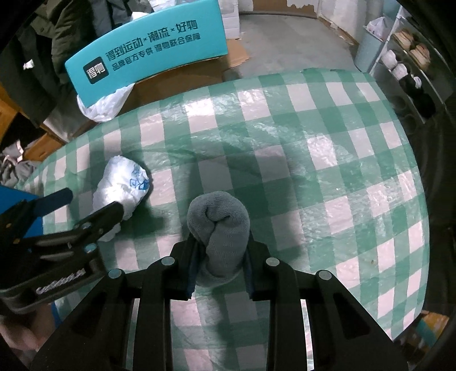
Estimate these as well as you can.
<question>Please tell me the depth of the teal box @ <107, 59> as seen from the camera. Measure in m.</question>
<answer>About 0.225 meters.</answer>
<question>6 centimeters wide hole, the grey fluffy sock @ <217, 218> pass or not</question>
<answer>Yes.</answer>
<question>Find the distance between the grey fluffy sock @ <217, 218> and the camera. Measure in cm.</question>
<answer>About 9.2 centimeters.</answer>
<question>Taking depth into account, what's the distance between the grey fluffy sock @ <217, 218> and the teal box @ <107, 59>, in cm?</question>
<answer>About 37.1 centimeters.</answer>
